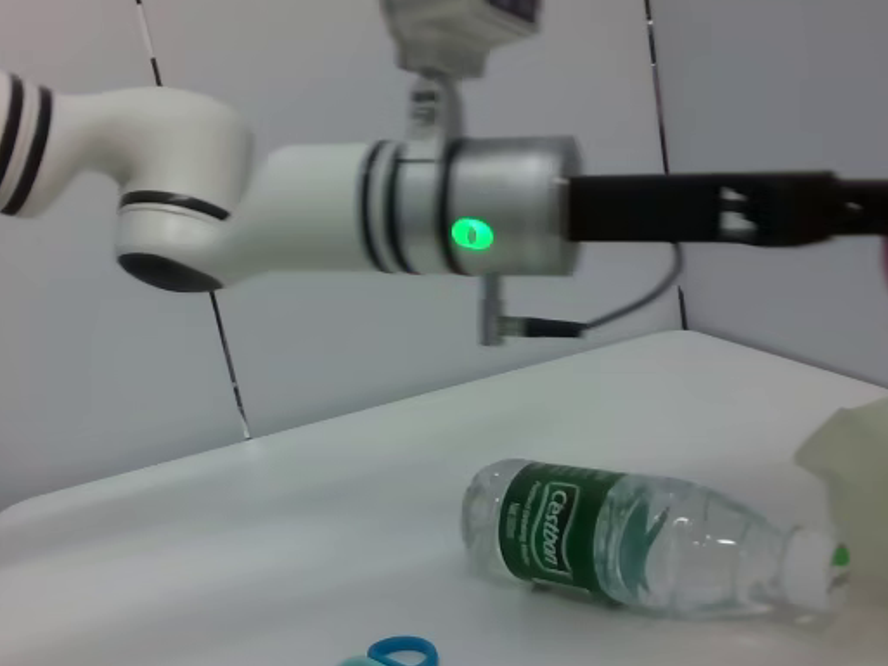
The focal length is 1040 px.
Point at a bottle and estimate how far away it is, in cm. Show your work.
Position in the image: (662, 545)
Endpoints: (464, 498), (841, 587)
Size in pixels = √((841 − 464)² + (587 − 498)²) = 387 px
Physical size ≈ 18.3 cm
Distance = focal length × physical size ÷ size in pixels = 1040 × 18.3 ÷ 387 = 49.2 cm
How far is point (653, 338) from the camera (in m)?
0.947
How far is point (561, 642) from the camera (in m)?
0.479
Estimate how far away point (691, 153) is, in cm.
87.8
